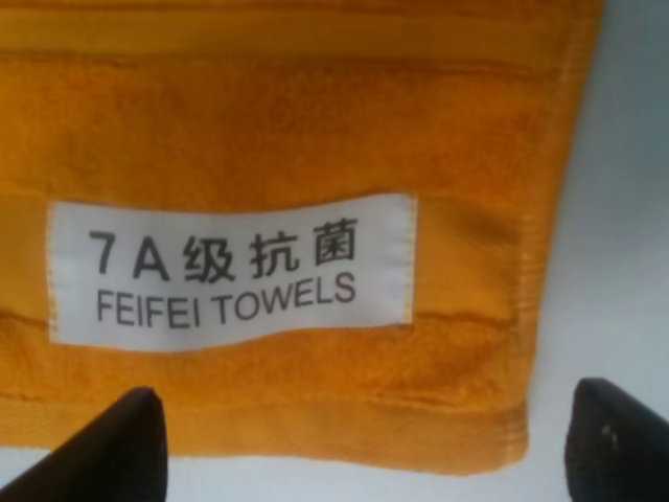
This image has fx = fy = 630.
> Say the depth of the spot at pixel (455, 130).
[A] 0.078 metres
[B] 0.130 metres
B
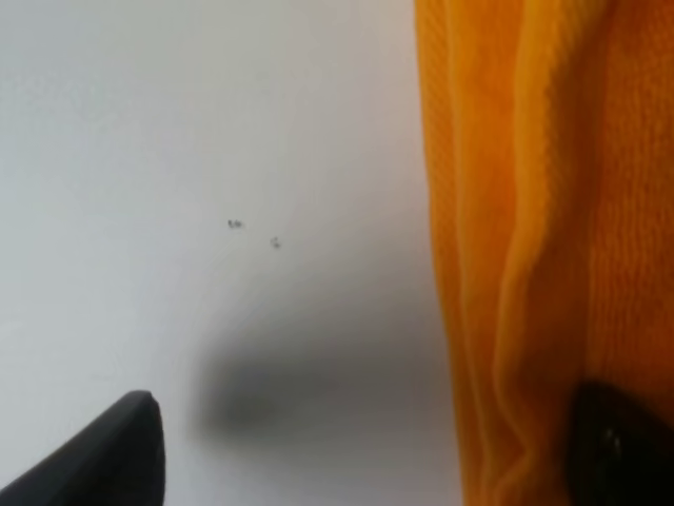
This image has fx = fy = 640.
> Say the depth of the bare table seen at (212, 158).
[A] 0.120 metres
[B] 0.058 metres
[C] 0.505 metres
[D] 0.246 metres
A
